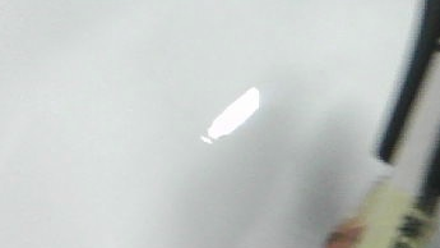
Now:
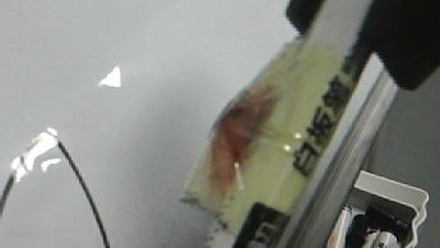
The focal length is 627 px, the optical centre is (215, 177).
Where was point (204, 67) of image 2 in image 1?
[368, 159]
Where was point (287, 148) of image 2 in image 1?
moved
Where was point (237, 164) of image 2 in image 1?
moved
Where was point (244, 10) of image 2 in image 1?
hidden
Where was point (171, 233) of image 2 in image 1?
out of view
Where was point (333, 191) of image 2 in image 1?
out of view
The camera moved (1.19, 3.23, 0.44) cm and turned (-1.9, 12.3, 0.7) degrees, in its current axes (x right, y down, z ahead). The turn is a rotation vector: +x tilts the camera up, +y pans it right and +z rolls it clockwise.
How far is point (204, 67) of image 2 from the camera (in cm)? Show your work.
In image 1: (368, 159)
Lens distortion: small
Corrected for the turn = (368, 159) rotated by (1.9, -12.3, -0.7) degrees = (230, 138)
Shift in y = 138 - 67 = 71 px
Pixels from centre = 138 - 177 = -39 px
Depth = (focal length * move down - pixels from centre * move ahead) / shift = (627 * 3.23 - (-39) * 0.44) / 71 = (2025.21 - (-17.16)) / 71 = 2042.37 / 71 = 28.8 cm
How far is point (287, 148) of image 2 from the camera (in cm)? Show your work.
In image 1: it moved, so can't triangulate
Estimated depth: about 12.9 cm
